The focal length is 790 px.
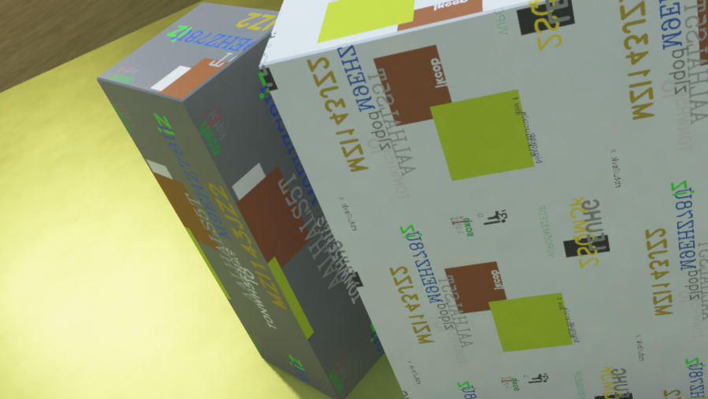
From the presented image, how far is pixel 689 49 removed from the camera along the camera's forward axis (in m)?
0.265

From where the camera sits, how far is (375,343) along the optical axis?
457 millimetres

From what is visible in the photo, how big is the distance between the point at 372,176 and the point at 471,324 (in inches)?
3.80

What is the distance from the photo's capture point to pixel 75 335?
0.569m

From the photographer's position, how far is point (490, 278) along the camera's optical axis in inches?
13.60

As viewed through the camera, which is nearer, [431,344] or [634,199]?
[634,199]

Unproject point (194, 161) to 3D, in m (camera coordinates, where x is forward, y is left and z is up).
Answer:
(0.356, 0.072, 0.017)

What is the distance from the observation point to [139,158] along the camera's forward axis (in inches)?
29.14

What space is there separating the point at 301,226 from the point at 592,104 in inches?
6.38

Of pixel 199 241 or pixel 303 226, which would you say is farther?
pixel 199 241

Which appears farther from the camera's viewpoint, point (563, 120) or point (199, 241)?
point (199, 241)

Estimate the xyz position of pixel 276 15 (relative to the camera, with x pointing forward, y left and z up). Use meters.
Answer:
(0.358, 0.035, 0.084)

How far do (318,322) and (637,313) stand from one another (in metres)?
0.160

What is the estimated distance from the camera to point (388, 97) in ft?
0.953

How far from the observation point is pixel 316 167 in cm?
31.6

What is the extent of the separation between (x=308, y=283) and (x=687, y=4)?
225 mm

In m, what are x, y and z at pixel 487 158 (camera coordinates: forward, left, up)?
(0.304, -0.052, 0.016)

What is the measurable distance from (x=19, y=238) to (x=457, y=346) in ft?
1.548

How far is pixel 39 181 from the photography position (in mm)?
767

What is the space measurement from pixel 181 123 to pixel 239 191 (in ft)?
0.133

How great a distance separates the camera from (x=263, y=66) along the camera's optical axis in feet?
0.943

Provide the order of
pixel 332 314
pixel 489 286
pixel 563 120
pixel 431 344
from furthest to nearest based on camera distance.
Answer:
pixel 332 314 > pixel 431 344 > pixel 489 286 > pixel 563 120

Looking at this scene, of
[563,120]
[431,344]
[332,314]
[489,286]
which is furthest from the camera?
[332,314]
